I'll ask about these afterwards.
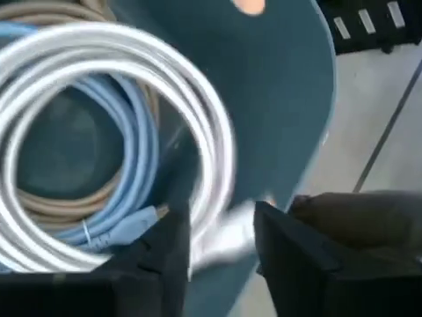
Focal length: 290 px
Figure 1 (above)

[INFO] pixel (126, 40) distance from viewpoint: 151 mm
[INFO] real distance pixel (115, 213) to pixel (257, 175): 98 mm
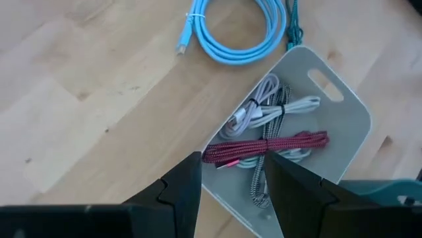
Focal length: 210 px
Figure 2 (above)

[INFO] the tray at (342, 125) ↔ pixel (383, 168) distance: 152 mm
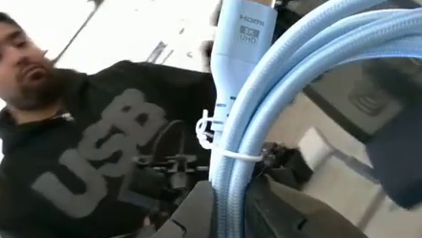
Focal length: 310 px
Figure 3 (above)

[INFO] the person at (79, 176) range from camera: 614 mm
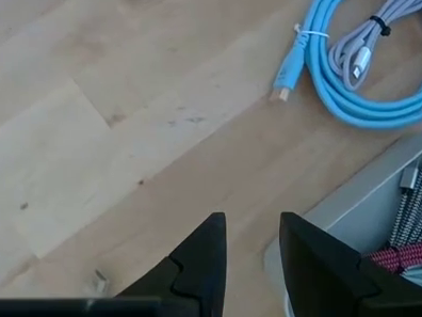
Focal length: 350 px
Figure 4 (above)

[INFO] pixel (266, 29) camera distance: 274 mm
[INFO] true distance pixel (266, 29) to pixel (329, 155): 113 mm
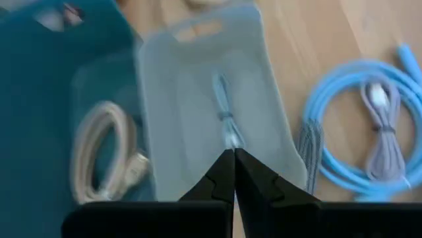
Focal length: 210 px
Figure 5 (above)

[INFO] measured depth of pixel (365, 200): 216 mm
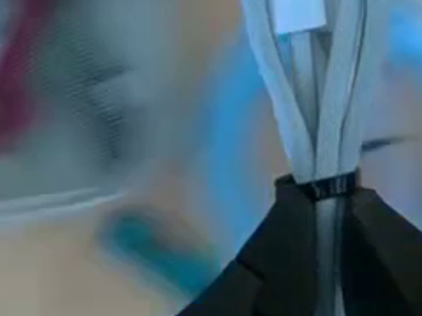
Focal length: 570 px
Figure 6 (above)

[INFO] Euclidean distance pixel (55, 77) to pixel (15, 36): 29 mm
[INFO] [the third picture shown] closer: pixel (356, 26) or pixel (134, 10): Pixel (356, 26)
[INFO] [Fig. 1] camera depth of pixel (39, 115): 187 mm
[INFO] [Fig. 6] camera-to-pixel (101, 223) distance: 300 mm
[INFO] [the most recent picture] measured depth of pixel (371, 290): 75 mm
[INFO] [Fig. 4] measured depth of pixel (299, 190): 276 mm
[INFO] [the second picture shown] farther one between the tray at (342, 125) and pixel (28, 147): The tray at (342, 125)
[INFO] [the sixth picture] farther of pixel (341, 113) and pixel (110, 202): Pixel (110, 202)
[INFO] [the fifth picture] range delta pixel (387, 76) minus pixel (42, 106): -71 mm
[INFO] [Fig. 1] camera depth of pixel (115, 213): 187 mm
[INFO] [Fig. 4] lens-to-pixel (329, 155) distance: 279 mm
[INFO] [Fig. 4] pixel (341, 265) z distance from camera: 70 mm
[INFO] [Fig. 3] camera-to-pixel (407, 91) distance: 1275 mm
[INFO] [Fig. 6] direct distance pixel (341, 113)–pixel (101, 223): 219 mm
